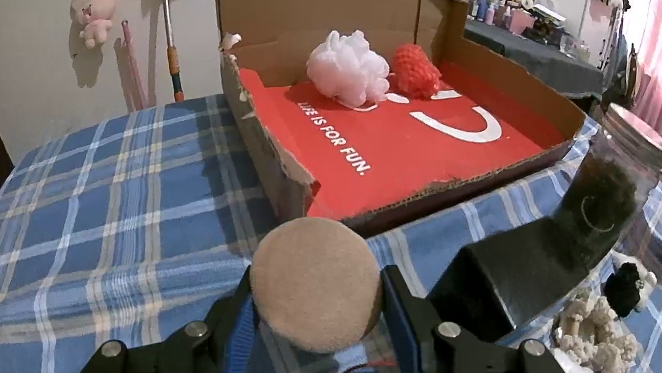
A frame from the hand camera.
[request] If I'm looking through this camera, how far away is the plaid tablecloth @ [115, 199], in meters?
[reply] 0.210m
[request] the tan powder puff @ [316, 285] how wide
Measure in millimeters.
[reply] 46mm
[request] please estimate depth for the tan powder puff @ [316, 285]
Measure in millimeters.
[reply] 101mm
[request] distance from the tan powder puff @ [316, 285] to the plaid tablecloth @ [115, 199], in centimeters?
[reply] 20.5cm
